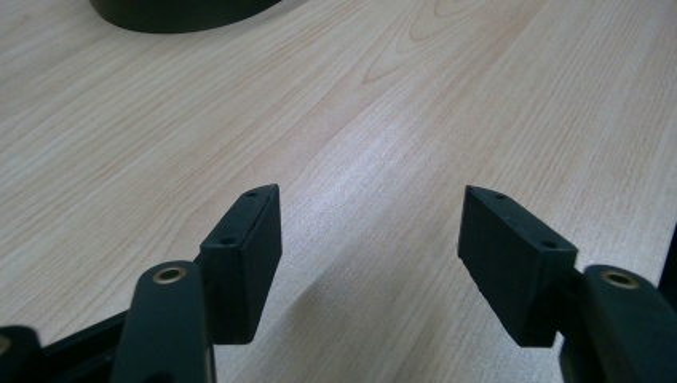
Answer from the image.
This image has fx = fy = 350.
Looking at the spot at pixel (347, 286) and the spot at pixel (443, 50), the one further back is the spot at pixel (443, 50).
The camera sees the spot at pixel (470, 280) at a depth of 117mm.
In this image, the depth of the spot at pixel (181, 181) is roughly 145mm.
Along the camera's viewing axis, the spot at pixel (329, 139) is 155mm out.
From where the picture was taken, the spot at pixel (446, 201) is about 134mm away.
From where the picture was taken, the spot at pixel (562, 225) is about 127mm away.
